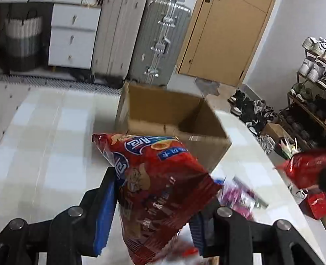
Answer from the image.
farther target (the wooden door at (236, 0), the pale checked cloth at (51, 145)) ... the wooden door
the point at (128, 166) camera distance ... 10.9 cm
Euclidean distance the pale checked cloth at (51, 145) to the wooden door at (236, 0) ... 266.6 cm
the point at (4, 8) distance to camera ... 111.2 cm
3D dist the open cardboard box at (173, 118) to the large red snack bag at (156, 191) ... 47.0 cm
3D distance between the point at (272, 230) and the point at (60, 57) ... 183.6 cm
direct distance the point at (128, 166)–the point at (179, 192) ... 3.5 cm
the large red snack bag at (156, 191) vs the open cardboard box at (173, 118) nearer ... the large red snack bag
